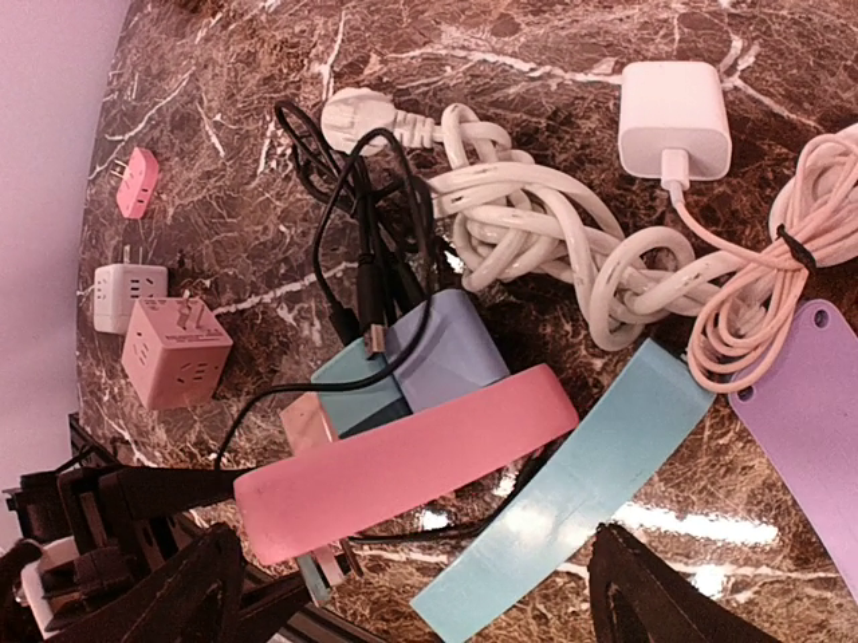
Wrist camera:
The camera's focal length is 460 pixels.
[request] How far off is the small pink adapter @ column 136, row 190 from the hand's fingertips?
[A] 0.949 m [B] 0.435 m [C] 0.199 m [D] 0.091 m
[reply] [B] 0.435 m
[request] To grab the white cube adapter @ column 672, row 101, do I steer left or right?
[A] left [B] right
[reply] [B] right
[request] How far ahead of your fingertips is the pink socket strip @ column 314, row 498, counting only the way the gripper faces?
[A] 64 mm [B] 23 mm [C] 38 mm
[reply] [C] 38 mm
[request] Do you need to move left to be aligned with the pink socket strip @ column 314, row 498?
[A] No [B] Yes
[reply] [B] Yes
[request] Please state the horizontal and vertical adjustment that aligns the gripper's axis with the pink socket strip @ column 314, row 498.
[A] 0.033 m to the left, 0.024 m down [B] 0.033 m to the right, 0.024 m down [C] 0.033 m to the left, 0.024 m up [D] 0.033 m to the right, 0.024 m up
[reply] [A] 0.033 m to the left, 0.024 m down
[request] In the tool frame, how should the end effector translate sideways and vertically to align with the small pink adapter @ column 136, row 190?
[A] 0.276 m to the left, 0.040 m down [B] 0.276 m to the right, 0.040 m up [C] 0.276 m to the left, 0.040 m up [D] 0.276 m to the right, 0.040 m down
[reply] [C] 0.276 m to the left, 0.040 m up
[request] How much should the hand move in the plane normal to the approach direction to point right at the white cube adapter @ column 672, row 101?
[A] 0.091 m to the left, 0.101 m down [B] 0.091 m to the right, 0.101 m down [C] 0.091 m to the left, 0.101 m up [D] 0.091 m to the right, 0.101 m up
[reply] [D] 0.091 m to the right, 0.101 m up
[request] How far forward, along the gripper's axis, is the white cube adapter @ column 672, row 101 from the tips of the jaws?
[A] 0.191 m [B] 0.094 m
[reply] [B] 0.094 m
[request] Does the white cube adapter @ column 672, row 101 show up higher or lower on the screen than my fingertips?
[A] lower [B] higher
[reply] [B] higher
